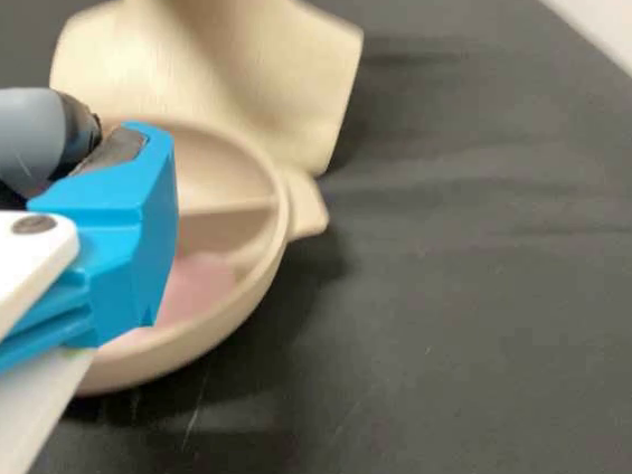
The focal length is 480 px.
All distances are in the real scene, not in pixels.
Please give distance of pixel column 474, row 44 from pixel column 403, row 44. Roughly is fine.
72 mm
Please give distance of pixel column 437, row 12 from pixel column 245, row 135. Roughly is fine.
351 mm
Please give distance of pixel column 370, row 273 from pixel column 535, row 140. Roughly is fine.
187 mm
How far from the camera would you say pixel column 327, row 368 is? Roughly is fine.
221 mm
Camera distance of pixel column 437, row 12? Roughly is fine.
544 mm
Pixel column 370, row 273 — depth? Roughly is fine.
262 mm
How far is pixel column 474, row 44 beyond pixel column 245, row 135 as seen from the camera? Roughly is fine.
170 mm
